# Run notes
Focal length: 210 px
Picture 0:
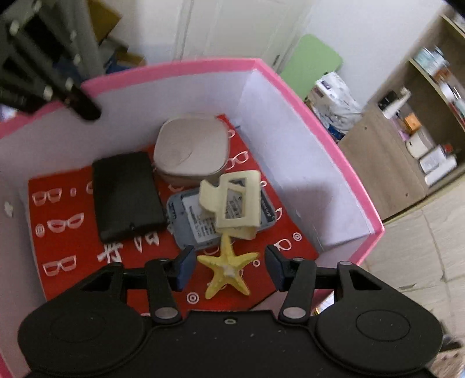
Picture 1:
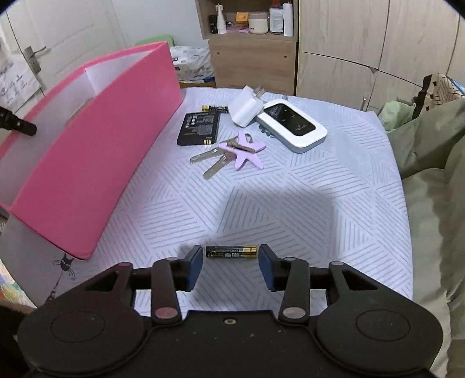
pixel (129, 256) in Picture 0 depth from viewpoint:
0.167 m.
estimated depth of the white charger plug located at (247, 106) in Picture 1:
0.249 m.
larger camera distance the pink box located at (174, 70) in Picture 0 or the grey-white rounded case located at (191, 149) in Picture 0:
The grey-white rounded case.
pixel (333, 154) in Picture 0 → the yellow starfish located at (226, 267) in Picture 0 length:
0.130 m.
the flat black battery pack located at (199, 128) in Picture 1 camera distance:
0.269 m.
